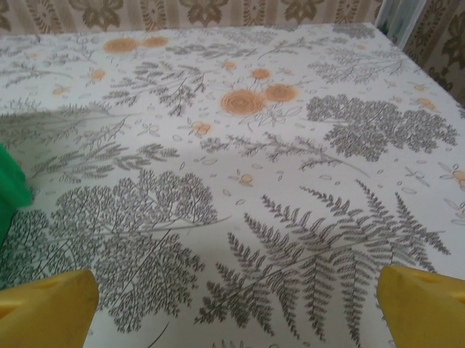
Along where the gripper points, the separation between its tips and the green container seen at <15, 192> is 8 cm.
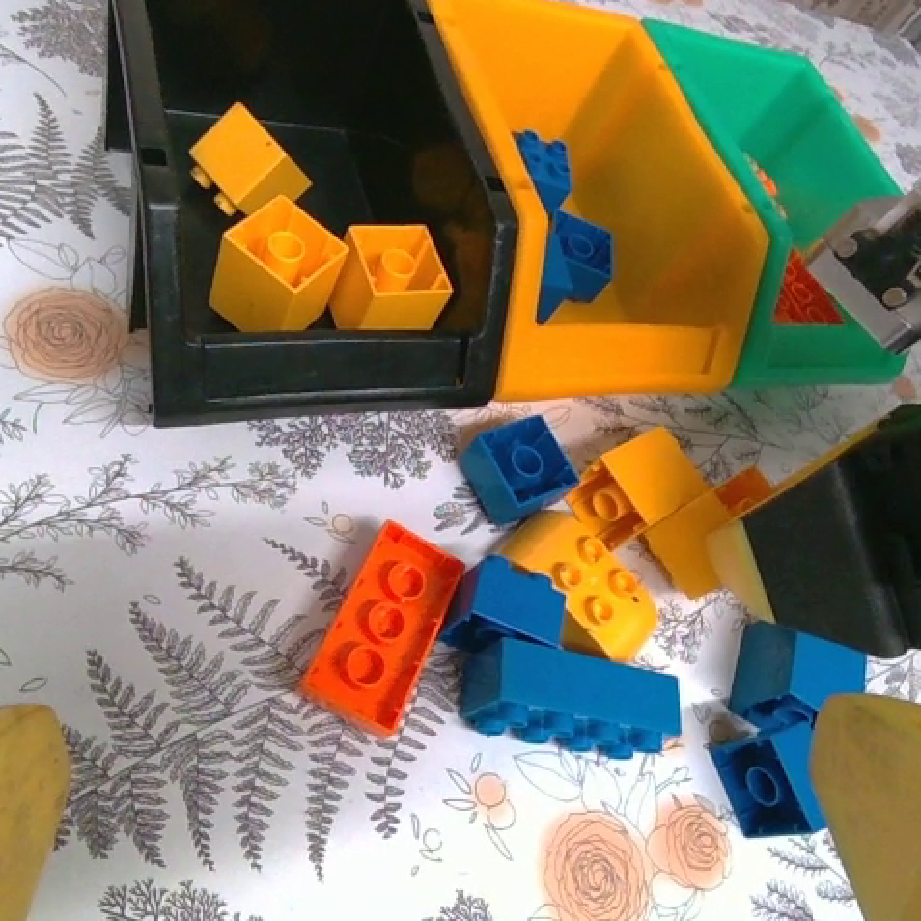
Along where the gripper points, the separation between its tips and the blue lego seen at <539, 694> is 10 cm.
